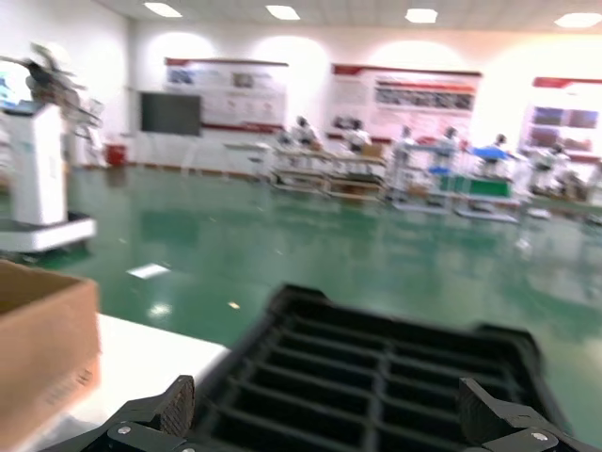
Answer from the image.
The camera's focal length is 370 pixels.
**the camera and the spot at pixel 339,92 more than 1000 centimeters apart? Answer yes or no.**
no

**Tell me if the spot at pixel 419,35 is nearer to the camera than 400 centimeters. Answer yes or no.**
no

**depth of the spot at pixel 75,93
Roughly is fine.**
285 centimeters

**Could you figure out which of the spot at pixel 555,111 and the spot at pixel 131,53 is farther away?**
the spot at pixel 131,53

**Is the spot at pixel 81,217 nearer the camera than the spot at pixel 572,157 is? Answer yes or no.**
yes

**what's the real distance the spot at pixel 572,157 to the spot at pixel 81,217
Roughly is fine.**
708 centimeters

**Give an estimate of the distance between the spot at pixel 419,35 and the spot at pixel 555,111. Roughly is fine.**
267 centimeters

